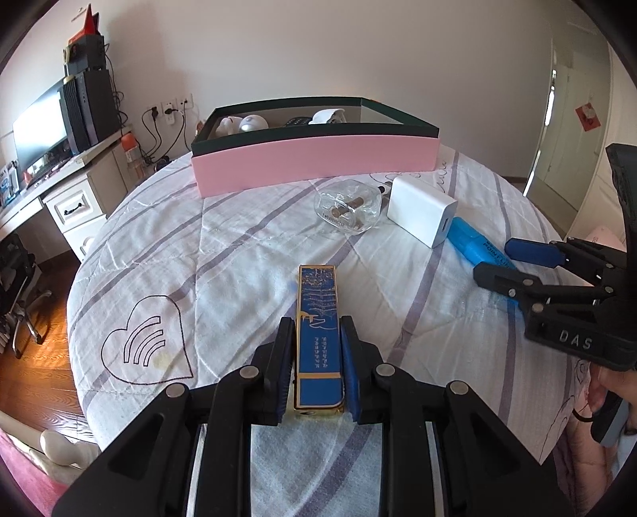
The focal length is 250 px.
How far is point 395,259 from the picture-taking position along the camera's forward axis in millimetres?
159

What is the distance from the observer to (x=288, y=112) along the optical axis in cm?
38.7

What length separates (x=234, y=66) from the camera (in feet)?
2.948

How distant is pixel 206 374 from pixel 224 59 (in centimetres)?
136.5

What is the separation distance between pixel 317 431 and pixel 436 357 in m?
0.069

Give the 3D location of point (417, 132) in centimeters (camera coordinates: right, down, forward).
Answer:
(12.0, -14.9, 23.6)

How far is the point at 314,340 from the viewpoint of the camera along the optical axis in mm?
103

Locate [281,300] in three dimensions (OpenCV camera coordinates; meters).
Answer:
(-0.018, 0.022, 0.135)

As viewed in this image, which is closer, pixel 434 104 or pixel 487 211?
pixel 487 211

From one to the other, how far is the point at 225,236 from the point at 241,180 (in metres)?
0.082

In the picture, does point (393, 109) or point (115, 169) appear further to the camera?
point (115, 169)

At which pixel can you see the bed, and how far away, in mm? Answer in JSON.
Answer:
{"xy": [246, 247], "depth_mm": 168}

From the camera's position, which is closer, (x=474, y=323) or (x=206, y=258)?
(x=474, y=323)

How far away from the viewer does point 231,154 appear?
8.20 inches

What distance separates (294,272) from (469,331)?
112 millimetres

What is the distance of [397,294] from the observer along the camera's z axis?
138 mm

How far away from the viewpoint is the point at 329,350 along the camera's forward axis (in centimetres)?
9.9

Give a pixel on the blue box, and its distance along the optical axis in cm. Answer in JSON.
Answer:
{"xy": [318, 317], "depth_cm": 11.2}

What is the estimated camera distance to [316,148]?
22.6cm
